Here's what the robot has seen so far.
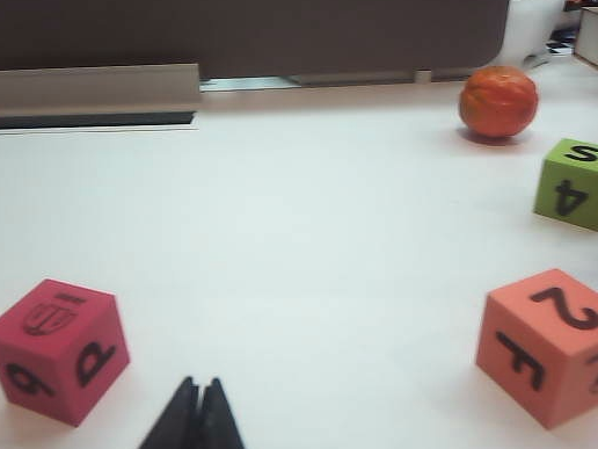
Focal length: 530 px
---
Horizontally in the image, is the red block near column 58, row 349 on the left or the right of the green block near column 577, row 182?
left
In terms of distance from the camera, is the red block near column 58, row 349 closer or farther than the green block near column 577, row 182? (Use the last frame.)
closer
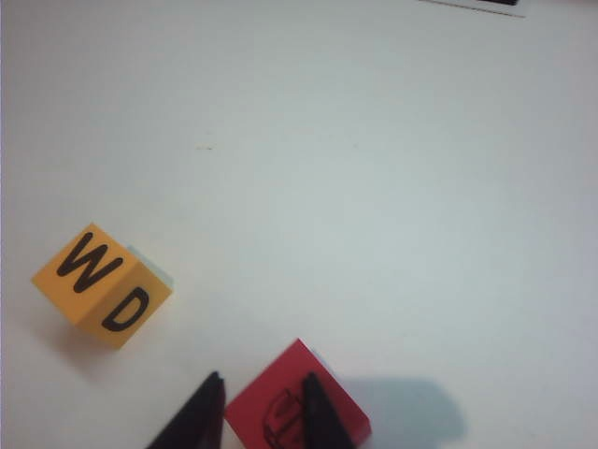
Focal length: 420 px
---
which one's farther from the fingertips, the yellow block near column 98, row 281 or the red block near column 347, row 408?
yellow block
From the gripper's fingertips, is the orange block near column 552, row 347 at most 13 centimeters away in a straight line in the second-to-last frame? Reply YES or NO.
NO
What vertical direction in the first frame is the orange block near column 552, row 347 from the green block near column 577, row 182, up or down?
down
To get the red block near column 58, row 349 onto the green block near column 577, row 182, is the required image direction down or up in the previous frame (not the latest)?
up
